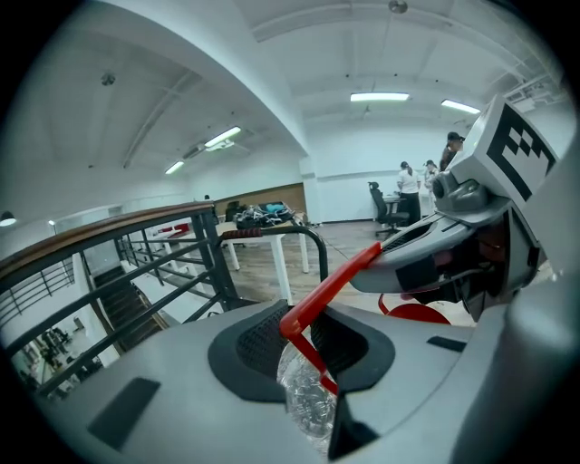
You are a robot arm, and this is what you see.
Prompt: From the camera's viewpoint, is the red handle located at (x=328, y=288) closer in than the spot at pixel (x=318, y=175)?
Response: Yes.

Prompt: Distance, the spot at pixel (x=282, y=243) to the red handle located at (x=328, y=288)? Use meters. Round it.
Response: 3.0 metres.

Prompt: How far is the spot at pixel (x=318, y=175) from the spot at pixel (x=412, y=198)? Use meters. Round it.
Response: 2.6 metres.

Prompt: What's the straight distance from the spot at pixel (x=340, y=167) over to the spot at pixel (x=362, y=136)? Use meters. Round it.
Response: 1.1 metres.

